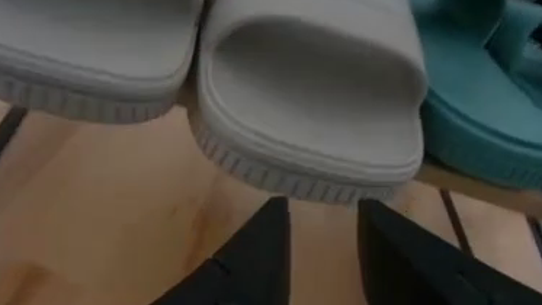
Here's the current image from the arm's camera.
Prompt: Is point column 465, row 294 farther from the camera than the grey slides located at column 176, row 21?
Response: No

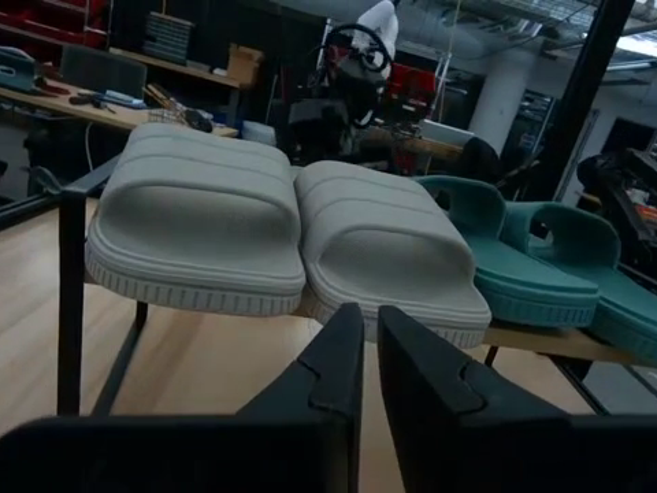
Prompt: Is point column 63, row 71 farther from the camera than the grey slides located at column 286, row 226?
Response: Yes

